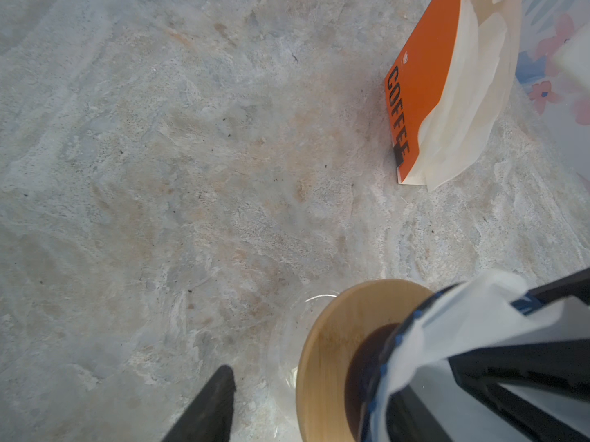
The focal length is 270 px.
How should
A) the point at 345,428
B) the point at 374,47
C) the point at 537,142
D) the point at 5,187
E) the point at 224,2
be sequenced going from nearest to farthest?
the point at 345,428 < the point at 5,187 < the point at 224,2 < the point at 374,47 < the point at 537,142

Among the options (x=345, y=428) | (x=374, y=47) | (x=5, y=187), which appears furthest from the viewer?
(x=374, y=47)

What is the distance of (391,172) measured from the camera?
30.3cm

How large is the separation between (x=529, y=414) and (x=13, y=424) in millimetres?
295

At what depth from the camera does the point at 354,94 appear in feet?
1.028

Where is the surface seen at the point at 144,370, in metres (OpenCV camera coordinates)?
(-0.113, 0.106, 0.213)

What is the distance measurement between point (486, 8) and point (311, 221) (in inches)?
8.78

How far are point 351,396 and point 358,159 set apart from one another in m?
0.223

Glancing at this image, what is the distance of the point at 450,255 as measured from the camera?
0.298 metres

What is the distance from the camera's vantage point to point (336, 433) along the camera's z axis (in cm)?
12.1

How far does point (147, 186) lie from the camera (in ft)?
0.794

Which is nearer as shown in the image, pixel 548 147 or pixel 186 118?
pixel 186 118

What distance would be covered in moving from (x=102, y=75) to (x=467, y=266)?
0.404 metres

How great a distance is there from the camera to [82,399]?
202 millimetres

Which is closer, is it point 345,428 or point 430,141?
point 345,428

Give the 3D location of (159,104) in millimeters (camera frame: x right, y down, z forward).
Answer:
(-124, -100, 259)

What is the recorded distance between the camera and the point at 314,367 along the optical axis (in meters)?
0.125

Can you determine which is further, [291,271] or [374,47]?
[374,47]

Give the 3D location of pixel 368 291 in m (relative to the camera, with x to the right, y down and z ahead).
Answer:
(0.038, 0.034, 0.139)

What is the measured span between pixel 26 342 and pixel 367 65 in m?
0.396

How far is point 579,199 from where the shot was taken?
0.367 metres

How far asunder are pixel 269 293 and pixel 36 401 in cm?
17.2

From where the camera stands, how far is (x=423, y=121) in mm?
248
